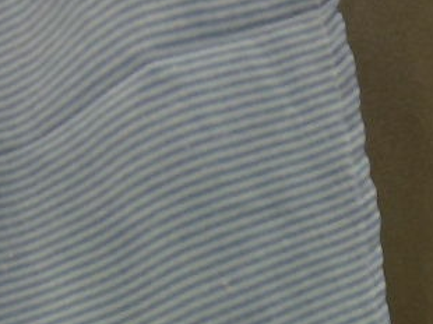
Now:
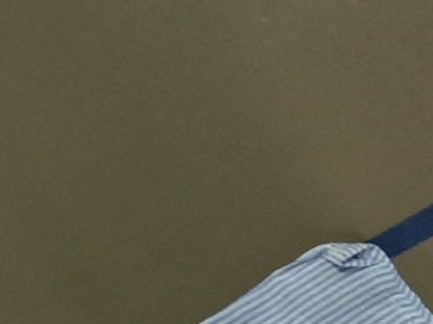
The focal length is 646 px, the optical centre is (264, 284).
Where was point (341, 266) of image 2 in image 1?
out of view
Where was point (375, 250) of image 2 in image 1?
out of view
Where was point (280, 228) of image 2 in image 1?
out of view
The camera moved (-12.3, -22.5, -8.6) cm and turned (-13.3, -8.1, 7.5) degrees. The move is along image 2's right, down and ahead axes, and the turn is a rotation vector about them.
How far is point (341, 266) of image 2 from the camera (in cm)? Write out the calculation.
Same point in image 1: out of view, so can't triangulate
Depth ≈ 22.0 cm
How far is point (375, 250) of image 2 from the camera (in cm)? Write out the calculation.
Same point in image 1: out of view, so can't triangulate
Depth ≈ 21.9 cm
